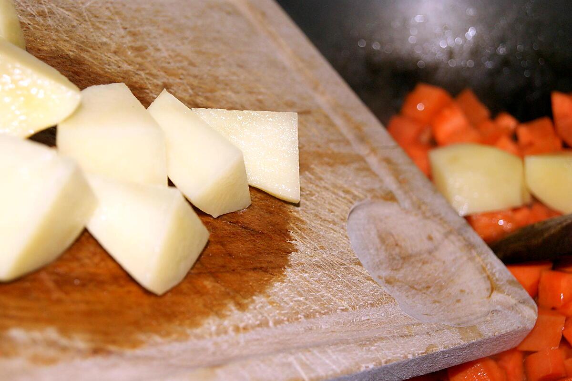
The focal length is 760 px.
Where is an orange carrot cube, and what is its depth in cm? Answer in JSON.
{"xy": [425, 102], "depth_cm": 33.5}
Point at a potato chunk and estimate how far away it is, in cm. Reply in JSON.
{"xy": [201, 158], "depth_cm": 22.9}
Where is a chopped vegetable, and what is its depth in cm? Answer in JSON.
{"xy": [478, 177], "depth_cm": 29.7}
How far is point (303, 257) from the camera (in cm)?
23.7
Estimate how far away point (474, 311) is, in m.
0.245
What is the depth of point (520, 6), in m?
0.326
